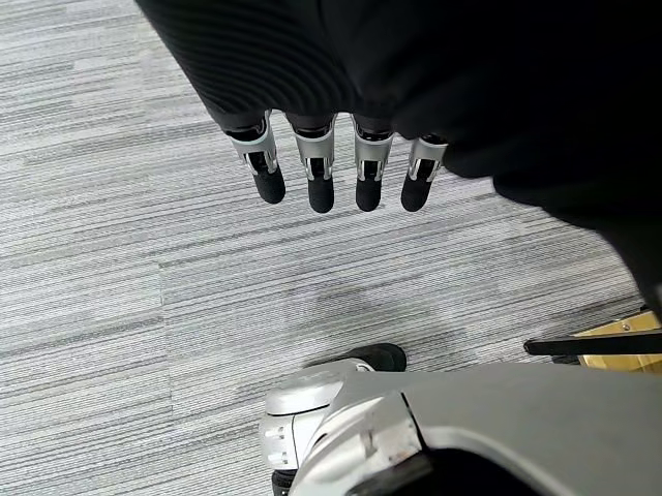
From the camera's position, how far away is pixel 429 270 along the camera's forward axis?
1.987ft

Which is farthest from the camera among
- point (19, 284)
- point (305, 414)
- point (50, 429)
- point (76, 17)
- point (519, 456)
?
point (76, 17)

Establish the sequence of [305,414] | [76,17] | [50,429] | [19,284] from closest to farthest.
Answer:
[305,414] → [50,429] → [19,284] → [76,17]

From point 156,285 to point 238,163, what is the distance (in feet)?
0.905

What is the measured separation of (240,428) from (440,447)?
49.6cm

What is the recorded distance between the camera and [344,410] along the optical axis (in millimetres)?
188

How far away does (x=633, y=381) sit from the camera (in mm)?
106

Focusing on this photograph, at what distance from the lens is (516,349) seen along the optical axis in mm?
574

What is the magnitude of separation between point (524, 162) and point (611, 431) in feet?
0.267

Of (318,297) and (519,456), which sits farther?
(318,297)

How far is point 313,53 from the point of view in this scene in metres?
0.068

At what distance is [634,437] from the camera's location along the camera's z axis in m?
0.086

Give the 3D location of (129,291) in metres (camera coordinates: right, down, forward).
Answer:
(-0.364, 0.044, 0.567)

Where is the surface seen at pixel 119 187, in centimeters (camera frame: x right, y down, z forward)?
(-41.4, -15.0, 61.4)

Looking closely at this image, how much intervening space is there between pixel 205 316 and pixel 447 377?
1.641ft

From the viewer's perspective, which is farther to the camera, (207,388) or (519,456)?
(207,388)

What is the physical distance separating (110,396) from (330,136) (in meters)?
0.594

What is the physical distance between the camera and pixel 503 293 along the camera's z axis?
1.967ft

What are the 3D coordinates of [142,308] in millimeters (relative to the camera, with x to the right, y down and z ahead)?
(-339, 72, 561)

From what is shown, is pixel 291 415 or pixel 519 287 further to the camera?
pixel 519 287

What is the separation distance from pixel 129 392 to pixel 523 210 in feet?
2.579

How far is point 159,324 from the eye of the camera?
1.826 ft

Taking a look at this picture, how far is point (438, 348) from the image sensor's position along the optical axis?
0.569m
